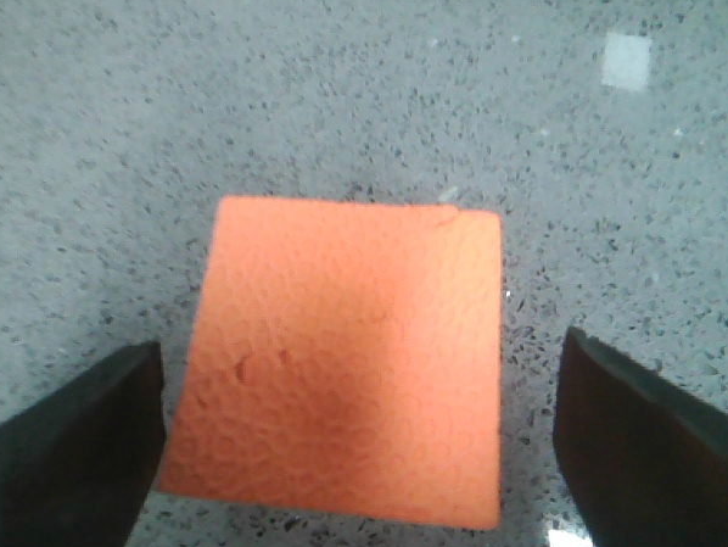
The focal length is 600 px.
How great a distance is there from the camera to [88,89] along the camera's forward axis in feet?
0.696

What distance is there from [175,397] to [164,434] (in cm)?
7.2

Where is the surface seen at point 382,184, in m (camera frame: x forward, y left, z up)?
(0.194, -0.006, 0.029)

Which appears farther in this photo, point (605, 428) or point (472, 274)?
point (472, 274)

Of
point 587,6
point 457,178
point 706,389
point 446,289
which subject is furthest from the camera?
point 587,6

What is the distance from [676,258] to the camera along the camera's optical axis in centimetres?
18.2

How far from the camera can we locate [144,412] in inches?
3.81

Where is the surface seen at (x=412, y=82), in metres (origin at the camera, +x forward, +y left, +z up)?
(0.208, -0.017, 0.067)

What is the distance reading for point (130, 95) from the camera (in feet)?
0.691

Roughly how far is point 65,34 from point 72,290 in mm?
104

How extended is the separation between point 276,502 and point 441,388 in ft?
0.113

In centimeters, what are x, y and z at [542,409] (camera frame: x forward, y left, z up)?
(16.9, -4.9, -3.7)

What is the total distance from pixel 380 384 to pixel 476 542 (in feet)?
0.239

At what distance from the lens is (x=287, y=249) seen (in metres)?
0.121

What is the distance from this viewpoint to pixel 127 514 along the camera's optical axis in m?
0.091

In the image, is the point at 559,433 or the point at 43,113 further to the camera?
the point at 43,113

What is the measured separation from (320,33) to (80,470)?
18.1 cm

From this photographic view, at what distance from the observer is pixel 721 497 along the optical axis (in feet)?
0.227

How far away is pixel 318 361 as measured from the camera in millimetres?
112

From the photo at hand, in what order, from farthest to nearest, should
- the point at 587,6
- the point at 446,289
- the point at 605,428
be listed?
the point at 587,6, the point at 446,289, the point at 605,428

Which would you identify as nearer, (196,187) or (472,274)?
(472,274)

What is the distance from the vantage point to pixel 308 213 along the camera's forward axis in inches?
4.87

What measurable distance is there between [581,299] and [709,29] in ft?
0.378
